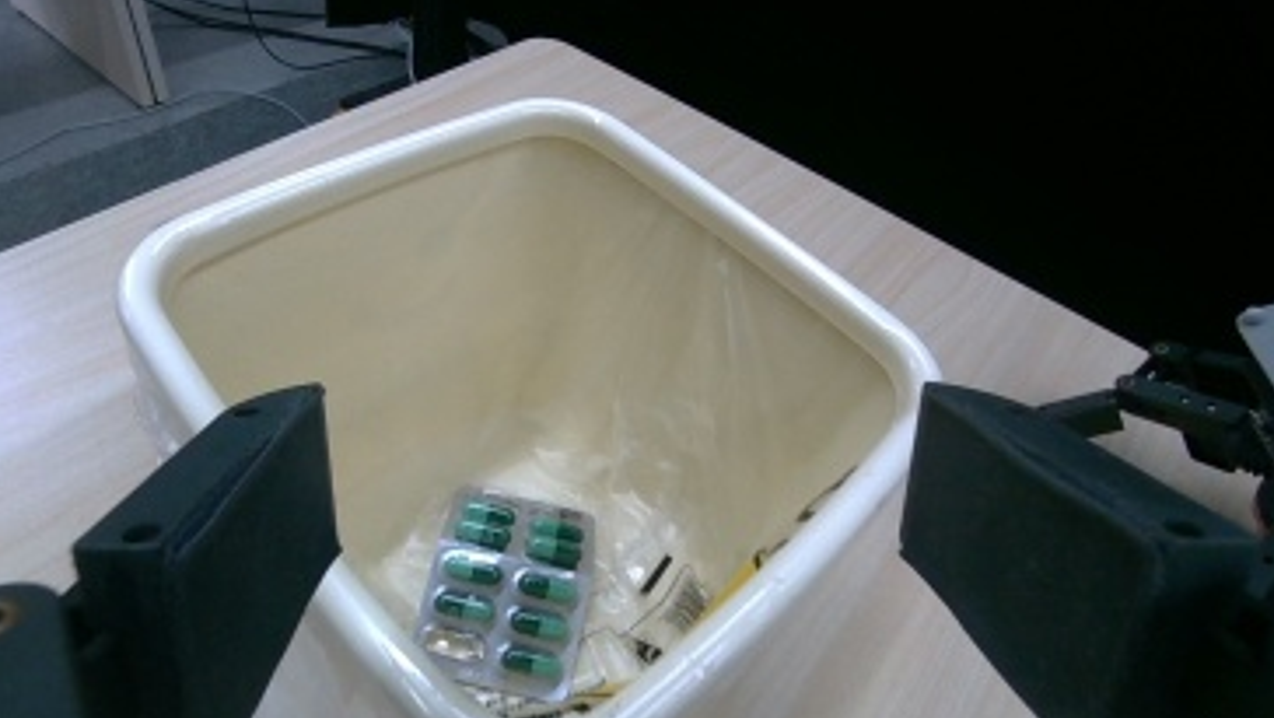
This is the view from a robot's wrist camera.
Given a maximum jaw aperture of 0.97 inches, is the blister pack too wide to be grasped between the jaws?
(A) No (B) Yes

B

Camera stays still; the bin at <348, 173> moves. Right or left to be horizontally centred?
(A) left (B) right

B

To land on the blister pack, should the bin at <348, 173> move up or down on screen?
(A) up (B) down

B

